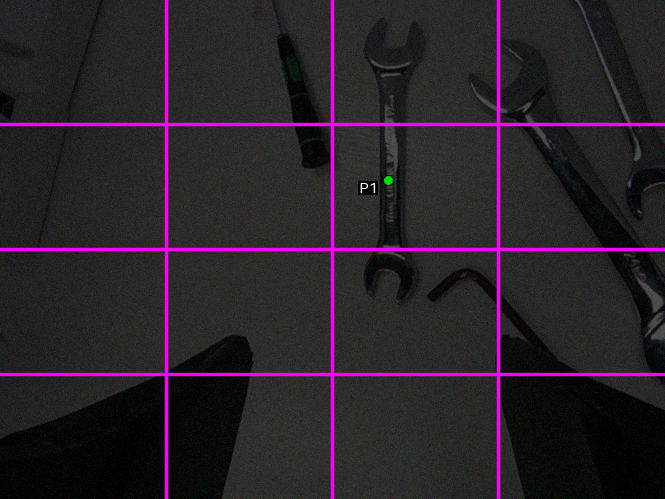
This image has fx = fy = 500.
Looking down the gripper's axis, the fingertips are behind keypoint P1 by 0.172 meters.
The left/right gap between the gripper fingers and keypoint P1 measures 0.010 meters right.
